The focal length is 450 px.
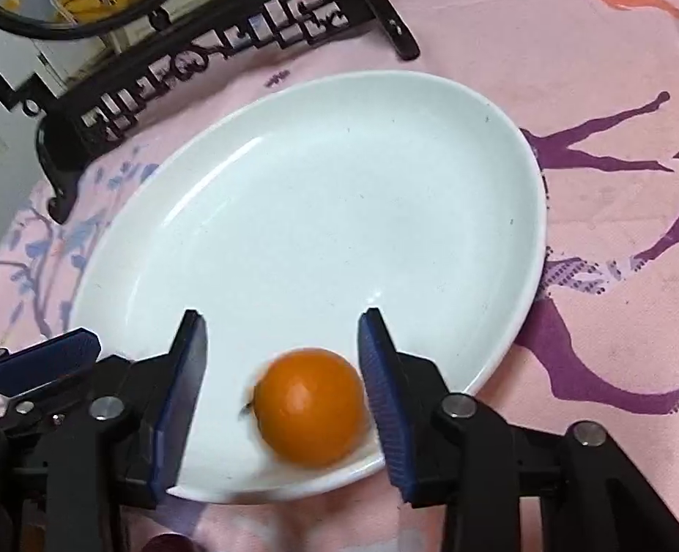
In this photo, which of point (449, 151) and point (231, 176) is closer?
point (449, 151)

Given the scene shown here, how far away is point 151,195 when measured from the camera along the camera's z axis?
28.5cm

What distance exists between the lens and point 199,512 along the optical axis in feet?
0.571

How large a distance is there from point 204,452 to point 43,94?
0.405 metres

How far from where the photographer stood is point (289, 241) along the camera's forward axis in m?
0.246

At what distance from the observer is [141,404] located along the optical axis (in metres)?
0.081

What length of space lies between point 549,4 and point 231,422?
1.205 feet

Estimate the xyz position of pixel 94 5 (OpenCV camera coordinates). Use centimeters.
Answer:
(-21.7, -23.8, 30.6)

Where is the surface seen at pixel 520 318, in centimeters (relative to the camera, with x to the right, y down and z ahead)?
(5.9, 1.5, 13.9)

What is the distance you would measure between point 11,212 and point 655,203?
141.4 cm

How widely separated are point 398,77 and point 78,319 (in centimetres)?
23.6

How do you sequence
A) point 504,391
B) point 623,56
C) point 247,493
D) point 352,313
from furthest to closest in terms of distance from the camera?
1. point 623,56
2. point 352,313
3. point 504,391
4. point 247,493

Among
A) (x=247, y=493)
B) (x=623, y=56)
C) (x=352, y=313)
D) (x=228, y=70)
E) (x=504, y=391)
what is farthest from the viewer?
(x=228, y=70)

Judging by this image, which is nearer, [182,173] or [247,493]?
[247,493]

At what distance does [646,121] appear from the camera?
19.3 centimetres

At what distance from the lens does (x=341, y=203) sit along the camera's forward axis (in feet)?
0.808

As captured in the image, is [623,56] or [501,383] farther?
[623,56]

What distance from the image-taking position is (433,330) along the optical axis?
182 mm

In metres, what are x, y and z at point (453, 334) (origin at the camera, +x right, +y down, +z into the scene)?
(0.045, 0.024, 0.173)

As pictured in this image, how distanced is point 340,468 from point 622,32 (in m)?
0.318

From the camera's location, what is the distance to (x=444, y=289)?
0.191 m

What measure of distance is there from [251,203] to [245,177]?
0.026m

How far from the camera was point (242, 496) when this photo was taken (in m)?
0.136
